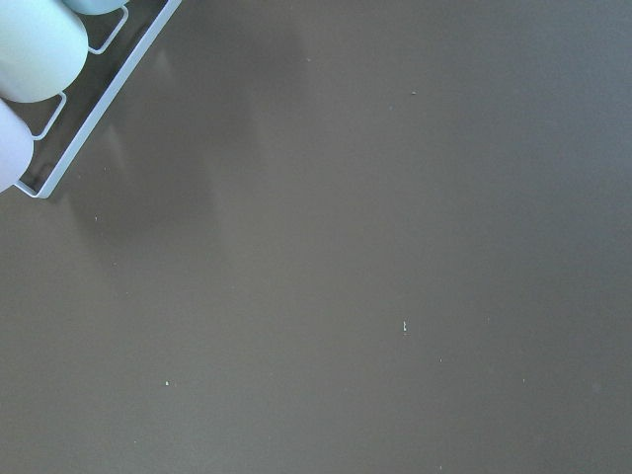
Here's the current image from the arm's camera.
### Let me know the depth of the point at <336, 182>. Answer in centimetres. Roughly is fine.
38 centimetres.

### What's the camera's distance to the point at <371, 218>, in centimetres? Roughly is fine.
38 centimetres.

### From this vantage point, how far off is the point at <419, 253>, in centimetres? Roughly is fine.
38 centimetres.

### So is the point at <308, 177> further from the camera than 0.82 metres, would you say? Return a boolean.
False

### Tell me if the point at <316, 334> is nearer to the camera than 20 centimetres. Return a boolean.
False

